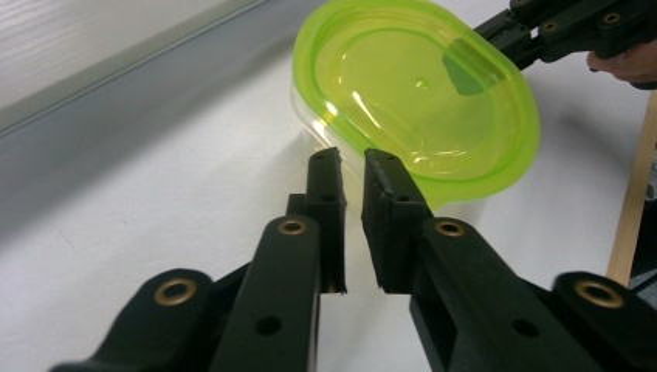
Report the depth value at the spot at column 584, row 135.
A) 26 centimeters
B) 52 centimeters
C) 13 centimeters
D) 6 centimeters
A

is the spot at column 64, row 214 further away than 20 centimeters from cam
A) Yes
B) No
B

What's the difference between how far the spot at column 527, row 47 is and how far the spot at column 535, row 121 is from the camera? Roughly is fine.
3 centimeters

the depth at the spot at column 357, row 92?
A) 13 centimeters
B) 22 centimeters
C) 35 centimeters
A

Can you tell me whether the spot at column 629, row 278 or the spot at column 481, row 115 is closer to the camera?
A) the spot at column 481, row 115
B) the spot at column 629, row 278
A

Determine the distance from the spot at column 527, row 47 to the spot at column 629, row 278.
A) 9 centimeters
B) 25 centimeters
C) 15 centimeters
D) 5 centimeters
C

